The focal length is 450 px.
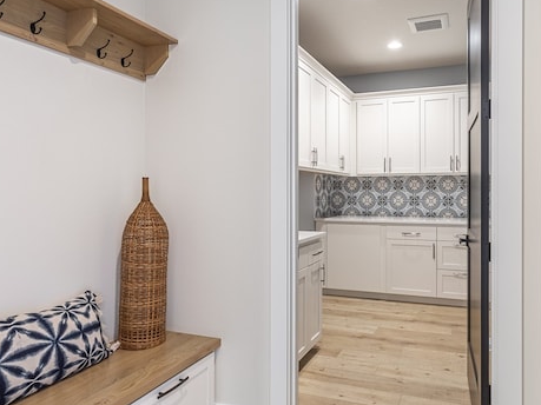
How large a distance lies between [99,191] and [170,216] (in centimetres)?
37

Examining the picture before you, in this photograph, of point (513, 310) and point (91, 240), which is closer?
point (513, 310)

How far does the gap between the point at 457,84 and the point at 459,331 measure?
284 centimetres

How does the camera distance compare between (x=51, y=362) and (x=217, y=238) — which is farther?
(x=217, y=238)

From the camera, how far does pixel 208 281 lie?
224 cm

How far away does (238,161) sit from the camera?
7.07 ft

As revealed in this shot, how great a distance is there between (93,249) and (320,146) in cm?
251

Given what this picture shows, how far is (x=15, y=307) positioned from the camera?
1723 mm

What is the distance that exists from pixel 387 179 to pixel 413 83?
121cm

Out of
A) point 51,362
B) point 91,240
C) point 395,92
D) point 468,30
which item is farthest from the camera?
point 395,92

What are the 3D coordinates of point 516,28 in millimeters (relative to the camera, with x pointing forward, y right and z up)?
(1681, 931, 657)

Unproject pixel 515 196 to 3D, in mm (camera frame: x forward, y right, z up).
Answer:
(1703, 929, 25)

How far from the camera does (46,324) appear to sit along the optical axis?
1.67 meters

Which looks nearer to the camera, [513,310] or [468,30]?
[513,310]

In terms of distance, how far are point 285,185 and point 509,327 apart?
41.6 inches

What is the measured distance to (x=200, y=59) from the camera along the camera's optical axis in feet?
7.30

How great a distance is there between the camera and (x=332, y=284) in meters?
5.21

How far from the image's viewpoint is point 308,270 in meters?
3.09

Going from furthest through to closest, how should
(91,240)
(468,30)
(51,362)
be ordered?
(468,30), (91,240), (51,362)

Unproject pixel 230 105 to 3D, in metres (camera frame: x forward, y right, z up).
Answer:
(2.17, -0.19, 0.47)

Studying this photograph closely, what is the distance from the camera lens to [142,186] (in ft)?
7.68

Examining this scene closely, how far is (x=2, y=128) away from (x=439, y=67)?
16.0ft

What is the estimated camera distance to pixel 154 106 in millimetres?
2340
